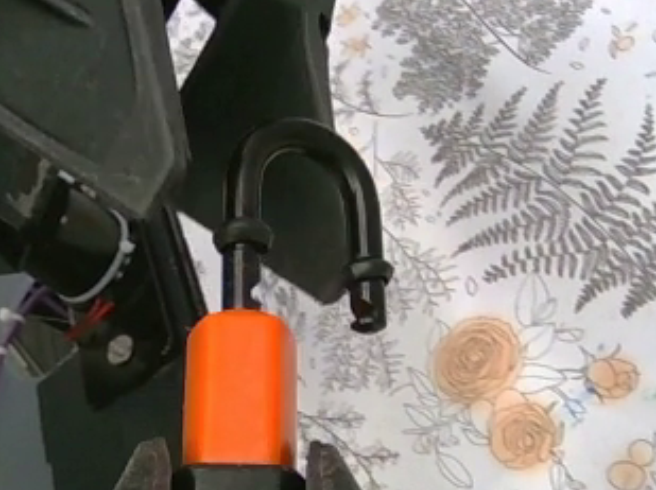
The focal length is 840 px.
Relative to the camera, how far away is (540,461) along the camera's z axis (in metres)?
0.315

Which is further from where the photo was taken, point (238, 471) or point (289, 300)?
point (289, 300)

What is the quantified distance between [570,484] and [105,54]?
9.35 inches

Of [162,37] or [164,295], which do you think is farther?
[164,295]

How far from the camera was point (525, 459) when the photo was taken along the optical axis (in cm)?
31.8

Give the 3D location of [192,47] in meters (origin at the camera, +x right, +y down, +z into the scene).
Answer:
(-0.098, -0.139, 0.609)

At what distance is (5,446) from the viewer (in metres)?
0.510

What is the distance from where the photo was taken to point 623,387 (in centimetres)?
31.3

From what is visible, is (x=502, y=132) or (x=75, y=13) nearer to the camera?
(x=75, y=13)

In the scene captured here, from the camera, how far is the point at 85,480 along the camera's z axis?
0.447m

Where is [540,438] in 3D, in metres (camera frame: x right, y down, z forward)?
(0.081, 0.074, 0.320)

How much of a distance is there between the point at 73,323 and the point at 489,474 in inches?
11.81

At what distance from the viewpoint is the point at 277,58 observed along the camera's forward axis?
223 mm

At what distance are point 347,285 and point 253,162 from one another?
0.029 m

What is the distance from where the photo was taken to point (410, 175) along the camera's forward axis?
1.403 ft

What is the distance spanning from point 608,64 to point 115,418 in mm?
309

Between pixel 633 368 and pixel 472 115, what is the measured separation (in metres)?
0.160

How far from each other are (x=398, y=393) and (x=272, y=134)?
22.6 cm

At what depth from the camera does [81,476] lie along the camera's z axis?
45.0 centimetres

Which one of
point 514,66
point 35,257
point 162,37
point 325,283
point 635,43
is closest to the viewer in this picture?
point 162,37

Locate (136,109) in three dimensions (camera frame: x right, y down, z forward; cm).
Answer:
(-3.1, -2.2, 13.8)

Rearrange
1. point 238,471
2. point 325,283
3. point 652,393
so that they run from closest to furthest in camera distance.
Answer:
point 238,471 < point 325,283 < point 652,393

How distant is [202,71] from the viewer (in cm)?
23.0
